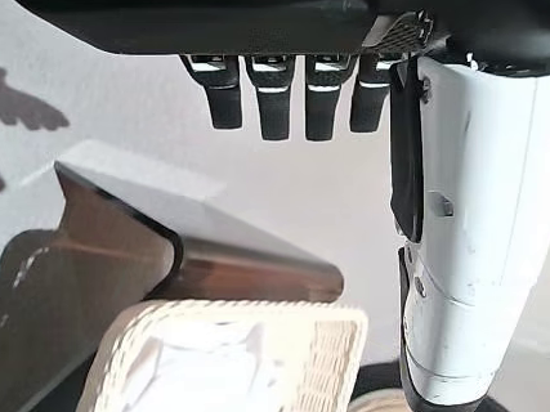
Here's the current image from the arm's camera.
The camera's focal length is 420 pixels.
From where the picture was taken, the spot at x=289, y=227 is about 1.013 meters away.
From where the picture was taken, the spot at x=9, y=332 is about 0.617 meters away.
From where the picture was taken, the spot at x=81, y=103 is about 0.651 meters away.
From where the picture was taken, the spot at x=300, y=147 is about 1.012 meters away.
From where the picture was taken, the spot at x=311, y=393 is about 0.566 meters away.
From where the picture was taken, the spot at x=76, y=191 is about 0.644 meters away.
